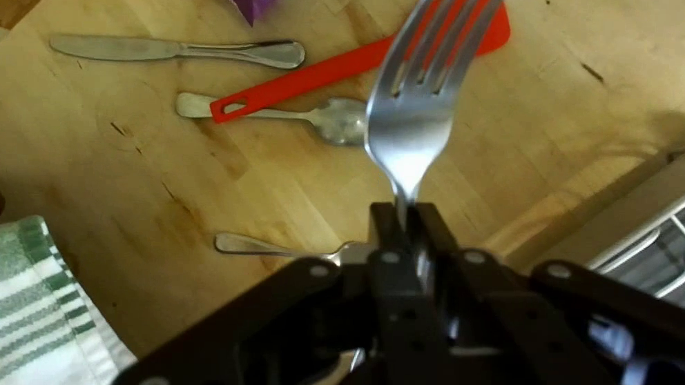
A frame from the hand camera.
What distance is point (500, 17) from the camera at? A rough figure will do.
Roughly 42 centimeters.
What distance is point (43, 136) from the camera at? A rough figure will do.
Roughly 47 centimeters.
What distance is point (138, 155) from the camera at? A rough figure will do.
Roughly 46 centimeters.
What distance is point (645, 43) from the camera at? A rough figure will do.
Roughly 41 centimeters.
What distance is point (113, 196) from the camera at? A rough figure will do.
Roughly 47 centimeters.
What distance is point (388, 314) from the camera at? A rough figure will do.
Roughly 10 centimeters.
